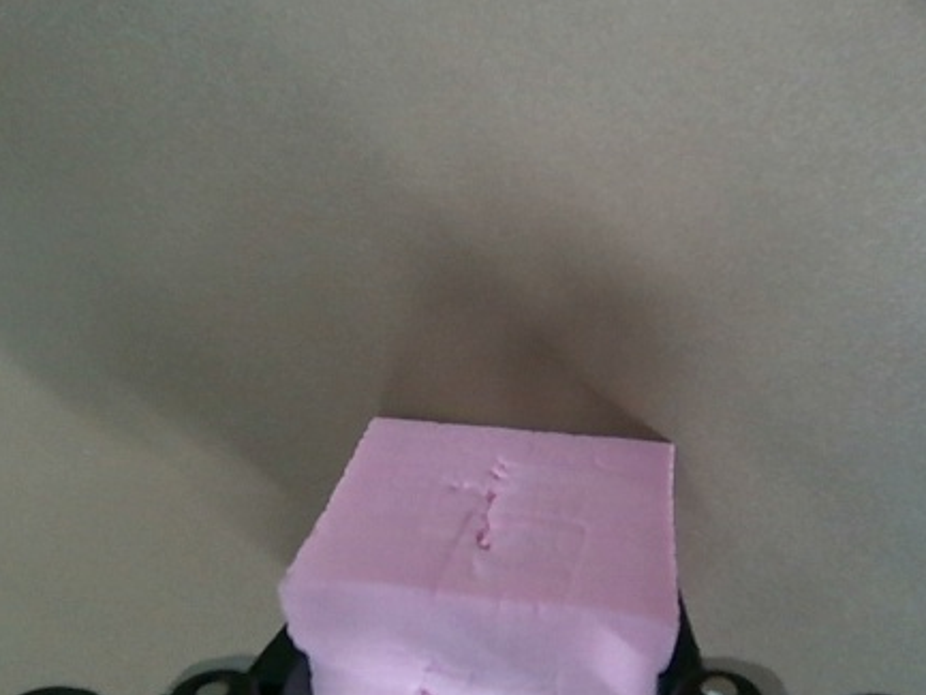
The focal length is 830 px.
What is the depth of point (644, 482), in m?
0.157
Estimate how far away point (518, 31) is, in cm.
15.0
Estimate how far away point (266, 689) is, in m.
0.121
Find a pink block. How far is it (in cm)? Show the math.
Pixel: (482, 589)
Opposite edges: (289, 627), (676, 627)
Size in pixels = 676 - 289 = 387 px
Actual size ≈ 5.9 cm
Distance from the camera = focal length × actual size / size in pixels = 830 × 5.9 / 387 = 12.7 cm
